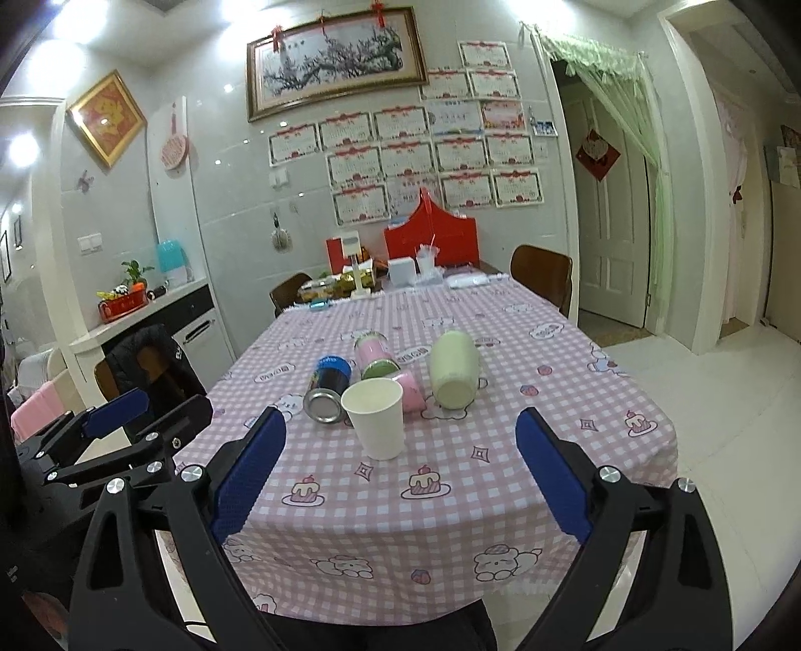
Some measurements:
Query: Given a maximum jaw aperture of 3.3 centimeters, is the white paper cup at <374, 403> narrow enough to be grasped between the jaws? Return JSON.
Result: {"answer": false}
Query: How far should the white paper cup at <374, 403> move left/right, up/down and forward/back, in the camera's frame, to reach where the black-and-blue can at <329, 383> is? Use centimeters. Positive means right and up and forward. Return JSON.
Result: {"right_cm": -7.4, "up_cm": 0.4, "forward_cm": 9.7}
